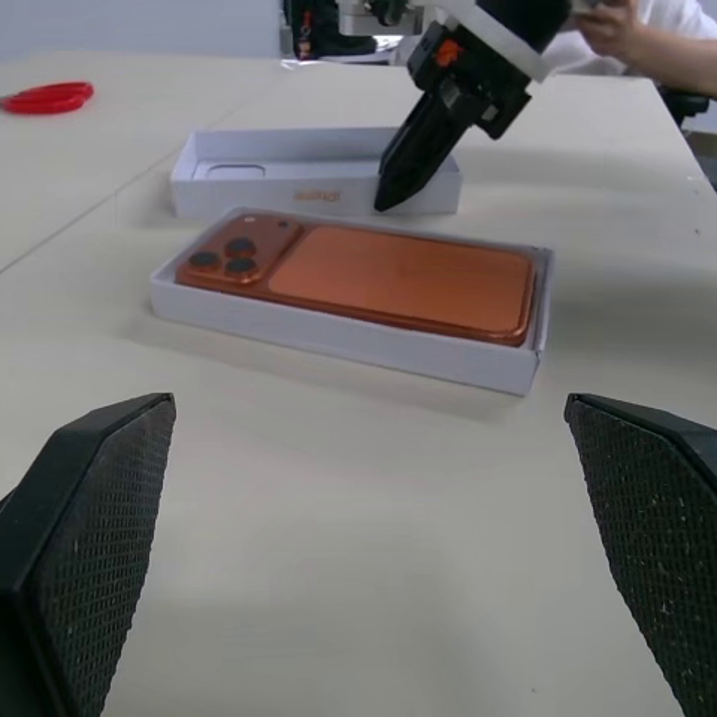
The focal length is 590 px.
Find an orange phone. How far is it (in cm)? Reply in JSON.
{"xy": [368, 275], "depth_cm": 26.4}
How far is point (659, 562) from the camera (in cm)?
7.5
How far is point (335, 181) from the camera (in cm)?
35.1
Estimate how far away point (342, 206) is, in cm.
36.2
